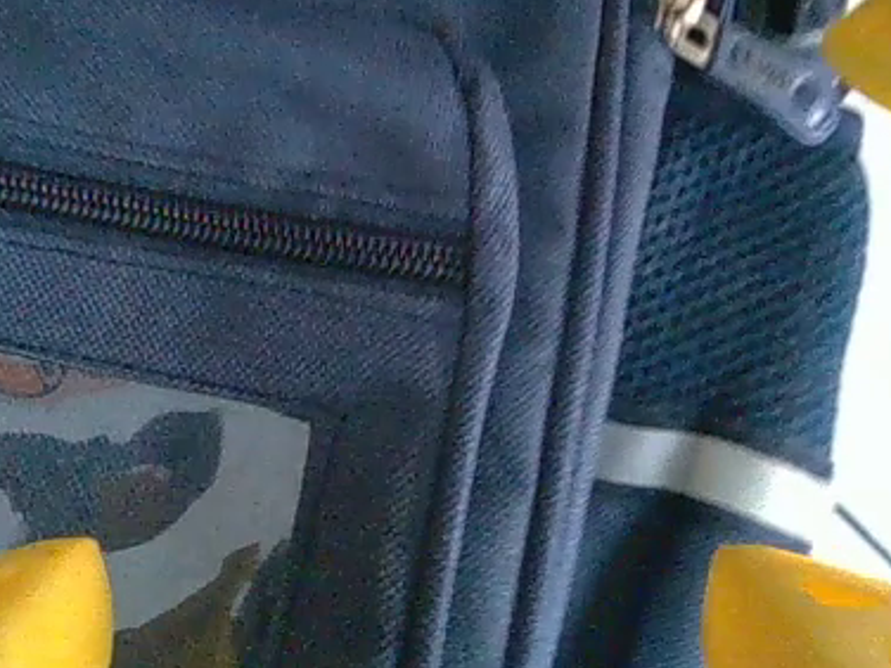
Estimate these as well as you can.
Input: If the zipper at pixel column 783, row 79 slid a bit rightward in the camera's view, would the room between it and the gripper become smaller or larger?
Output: larger
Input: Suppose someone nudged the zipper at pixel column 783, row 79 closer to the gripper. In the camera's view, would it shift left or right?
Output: left
